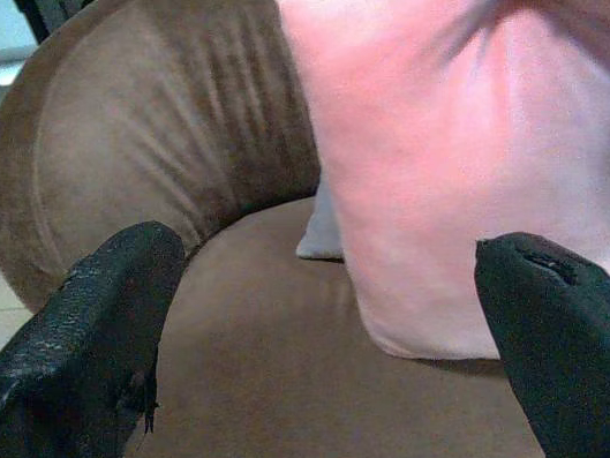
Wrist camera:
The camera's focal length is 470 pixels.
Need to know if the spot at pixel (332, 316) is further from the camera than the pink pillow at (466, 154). yes
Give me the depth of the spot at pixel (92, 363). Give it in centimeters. approx. 6.5cm
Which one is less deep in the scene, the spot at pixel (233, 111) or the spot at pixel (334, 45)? the spot at pixel (334, 45)
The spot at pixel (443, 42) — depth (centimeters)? approx. 29.6cm
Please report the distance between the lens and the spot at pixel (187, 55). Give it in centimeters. approx. 63.1cm
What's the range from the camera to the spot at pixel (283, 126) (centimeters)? approx. 69.1cm
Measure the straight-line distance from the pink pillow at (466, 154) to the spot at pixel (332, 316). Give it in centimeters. approx. 29.0cm
